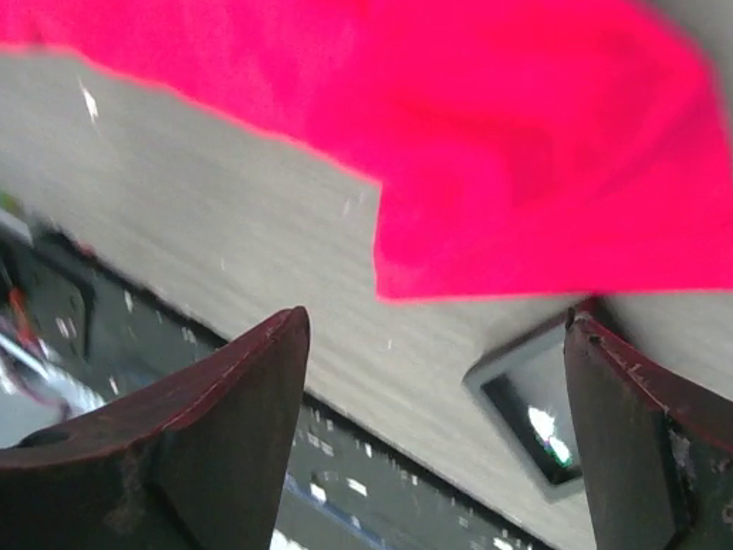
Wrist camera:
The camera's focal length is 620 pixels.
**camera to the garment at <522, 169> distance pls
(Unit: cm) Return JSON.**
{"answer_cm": 22.8}

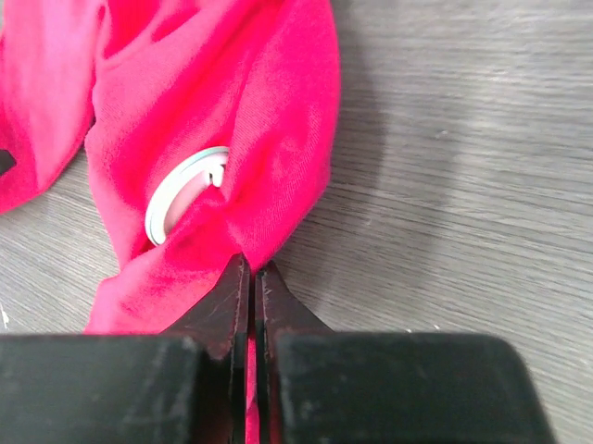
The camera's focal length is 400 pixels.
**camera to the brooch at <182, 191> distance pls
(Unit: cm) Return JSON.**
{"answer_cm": 15.4}

